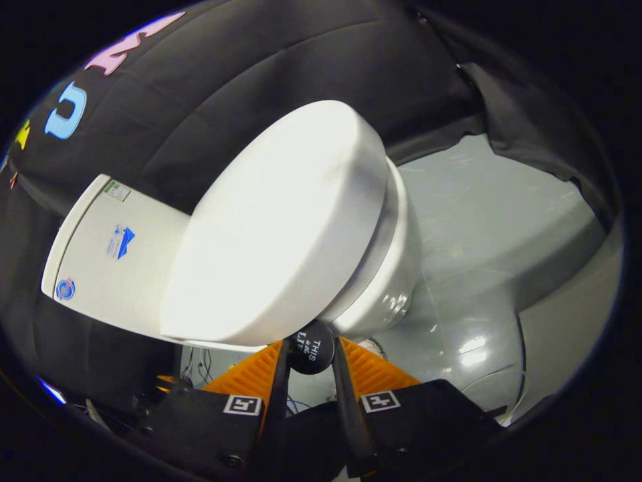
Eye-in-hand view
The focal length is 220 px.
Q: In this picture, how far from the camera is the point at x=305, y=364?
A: 0.116 metres
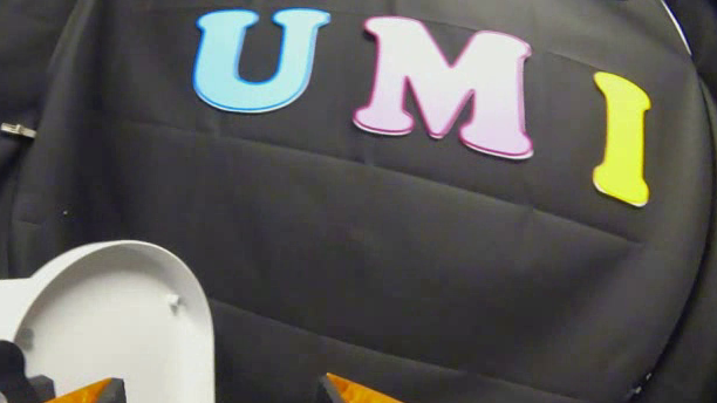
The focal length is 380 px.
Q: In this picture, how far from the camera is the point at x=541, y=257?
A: 0.714 metres
